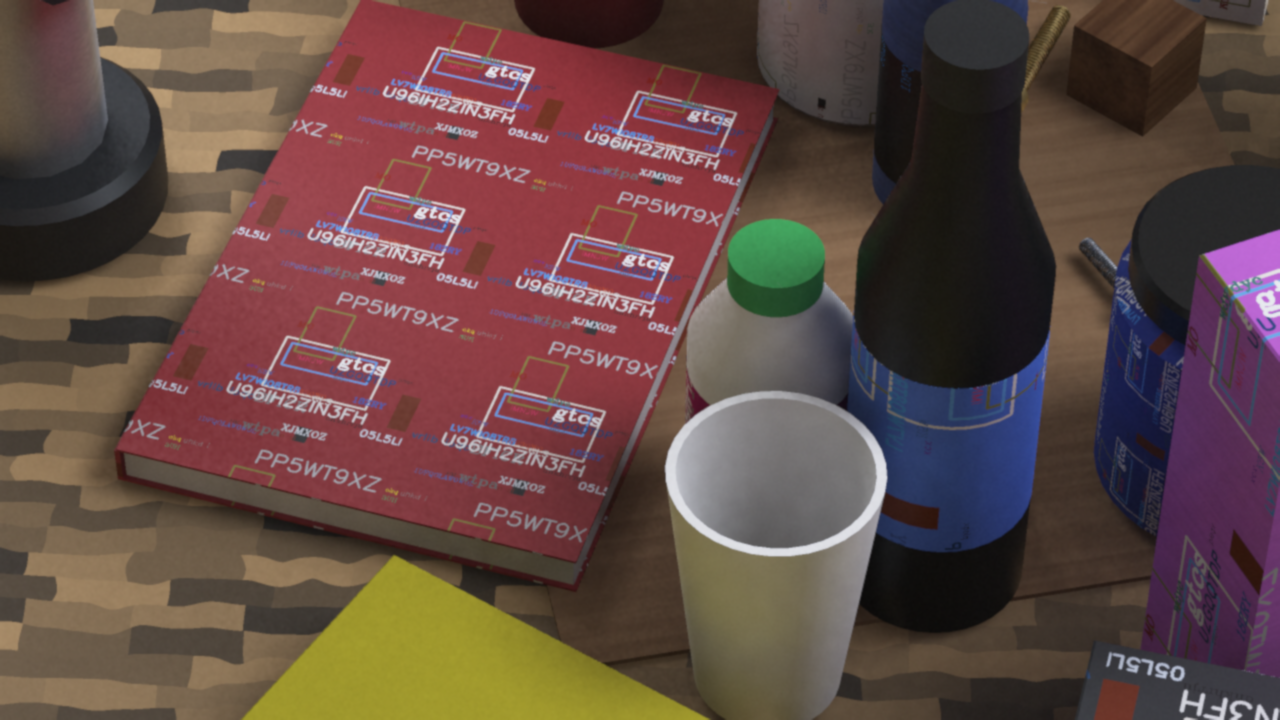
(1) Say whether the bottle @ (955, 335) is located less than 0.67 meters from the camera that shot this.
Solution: no
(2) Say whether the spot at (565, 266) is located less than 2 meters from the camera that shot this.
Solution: yes
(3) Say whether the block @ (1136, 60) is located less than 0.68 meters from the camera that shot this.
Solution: no
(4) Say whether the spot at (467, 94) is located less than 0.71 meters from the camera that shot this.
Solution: no
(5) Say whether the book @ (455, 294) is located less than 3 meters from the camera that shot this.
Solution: yes
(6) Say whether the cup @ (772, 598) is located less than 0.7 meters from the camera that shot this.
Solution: no
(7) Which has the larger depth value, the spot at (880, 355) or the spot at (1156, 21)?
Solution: the spot at (1156, 21)
